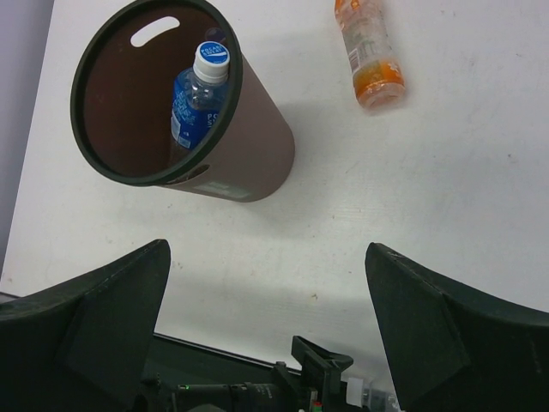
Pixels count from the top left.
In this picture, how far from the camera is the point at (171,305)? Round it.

22 in

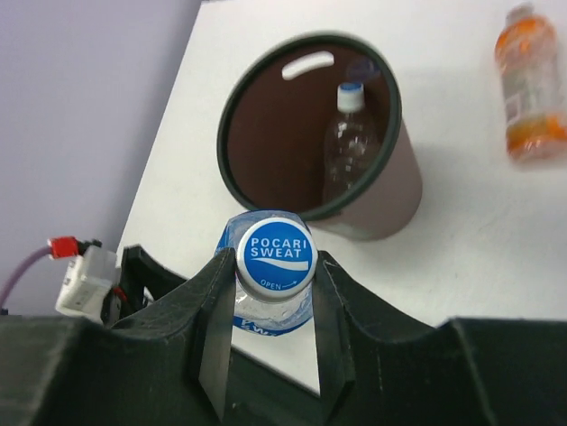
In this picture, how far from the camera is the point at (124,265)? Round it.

14 in

